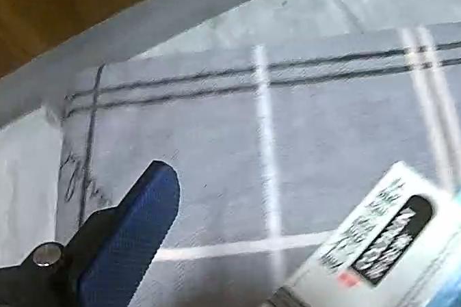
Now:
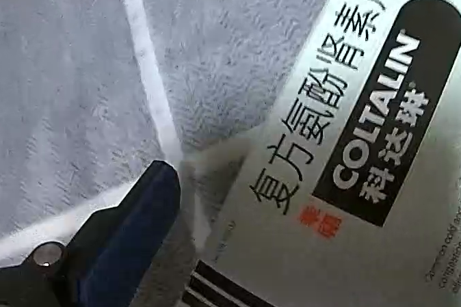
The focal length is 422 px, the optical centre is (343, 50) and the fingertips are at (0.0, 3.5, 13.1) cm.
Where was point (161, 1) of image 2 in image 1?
[283, 154]
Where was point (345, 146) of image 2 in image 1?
[367, 251]
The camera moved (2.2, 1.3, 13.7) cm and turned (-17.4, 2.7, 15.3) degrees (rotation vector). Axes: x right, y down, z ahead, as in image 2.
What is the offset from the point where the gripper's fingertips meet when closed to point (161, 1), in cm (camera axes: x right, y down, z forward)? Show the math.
Same point in image 1: (283, 154)
Lens distortion: too large to triangulate
Depth ≈ 14.2 cm
Right of the camera ≈ -6.6 cm
Down from the camera ≈ -1.8 cm
From the fingertips = (right, down, depth) − fingertips = (-6.6, -1.8, 14.2) − (0.0, 3.5, 13.1) = (-6.6, -5.3, 1.1) cm
Between the fingers? no
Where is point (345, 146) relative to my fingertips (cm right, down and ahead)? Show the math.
Same point in image 1: (367, 251)
Lens distortion: too large to triangulate
Depth ≈ 10.6 cm
Right of the camera = (x − centre x) × depth / focal length = (345 − 343) × 10.6 / 422 = 0.1 cm
Down from the camera = (y − centre y) × depth / focal length = (146 − 50) × 10.6 / 422 = 2.4 cm
From the fingertips = (right, down, depth) − fingertips = (0.1, 2.4, 10.6) − (0.0, 3.5, 13.1) = (0.1, -1.1, -2.5) cm
Between the fingers? maybe
